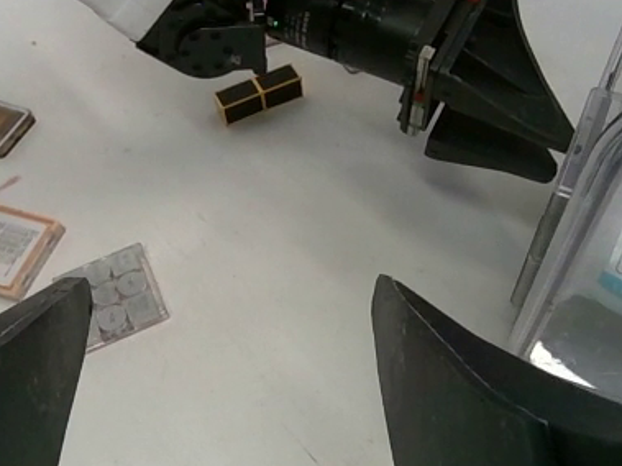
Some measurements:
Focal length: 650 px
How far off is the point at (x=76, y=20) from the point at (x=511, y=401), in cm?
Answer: About 67.7 cm, straight-line.
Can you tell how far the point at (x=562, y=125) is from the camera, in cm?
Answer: The depth is 35.9 cm.
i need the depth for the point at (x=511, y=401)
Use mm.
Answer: It's roughly 81 mm from the lens.
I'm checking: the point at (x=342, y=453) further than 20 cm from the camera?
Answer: Yes.
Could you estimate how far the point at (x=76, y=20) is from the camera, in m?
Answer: Its depth is about 0.652 m.
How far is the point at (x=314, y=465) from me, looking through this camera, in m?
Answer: Close to 0.389 m.
